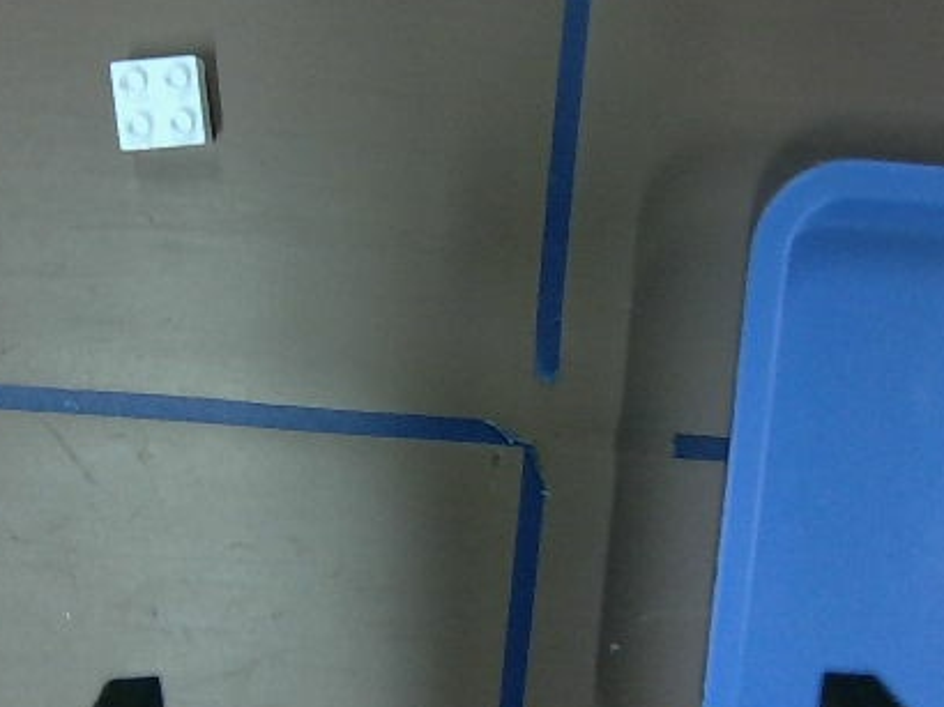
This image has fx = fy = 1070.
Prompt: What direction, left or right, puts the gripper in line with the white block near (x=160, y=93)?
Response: Left

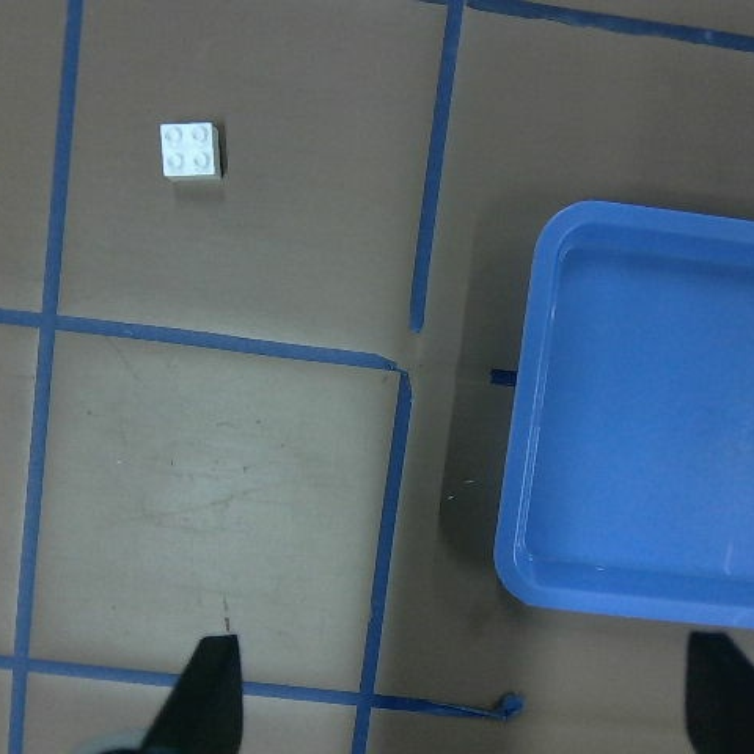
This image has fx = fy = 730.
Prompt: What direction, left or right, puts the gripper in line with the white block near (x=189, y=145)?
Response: Left

